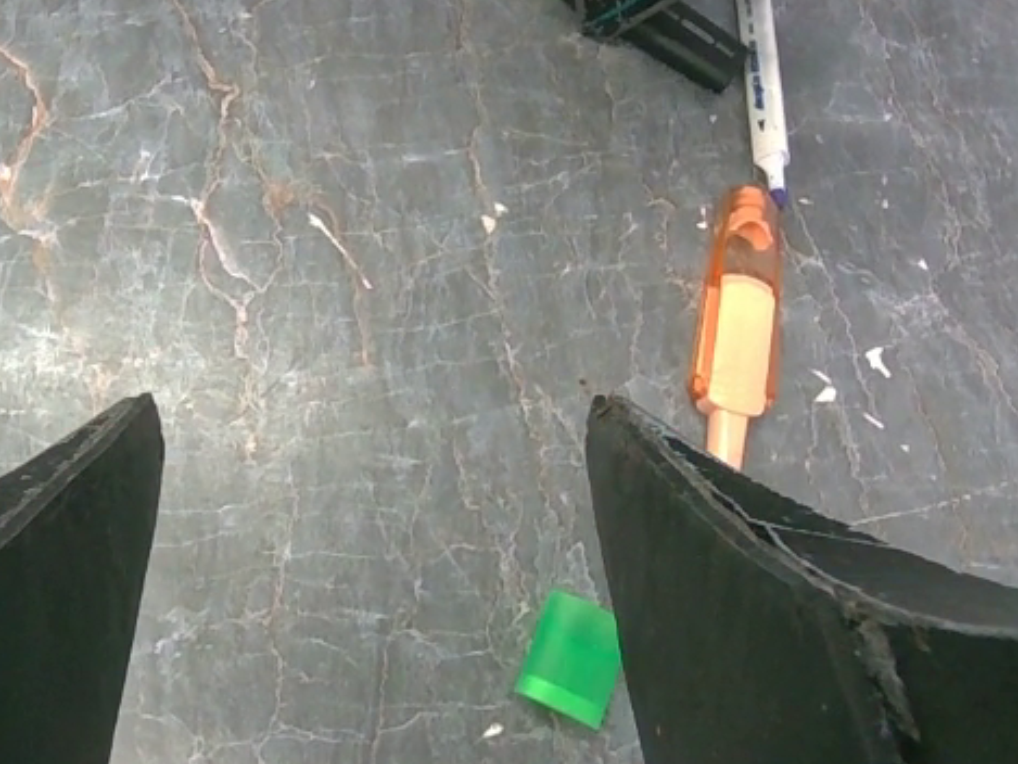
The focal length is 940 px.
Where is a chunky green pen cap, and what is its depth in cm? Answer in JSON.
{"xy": [569, 665], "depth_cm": 26.1}
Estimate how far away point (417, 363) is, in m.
0.306
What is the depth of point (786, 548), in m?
0.088
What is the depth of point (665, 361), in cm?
31.6
